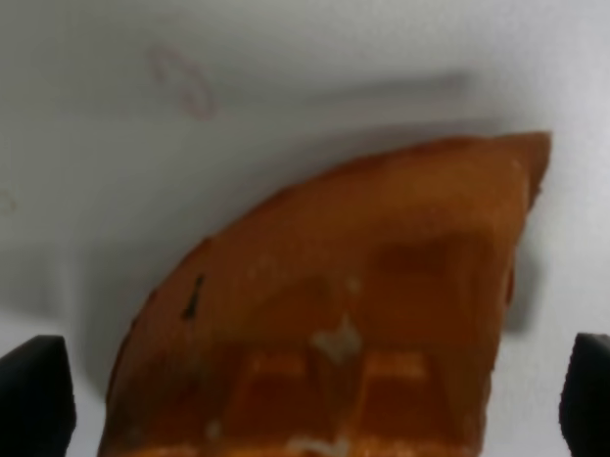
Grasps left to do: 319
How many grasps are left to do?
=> 319 grasps
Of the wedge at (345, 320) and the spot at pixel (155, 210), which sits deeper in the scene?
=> spot at pixel (155, 210)
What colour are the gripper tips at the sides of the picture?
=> The gripper tips are black.
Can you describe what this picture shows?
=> A blurry close-up of a glossy orange-brown wedge-like object on a pale surface, with dark gripper tips at the left and right edges.
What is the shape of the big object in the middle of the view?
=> A wedge with a curved edge
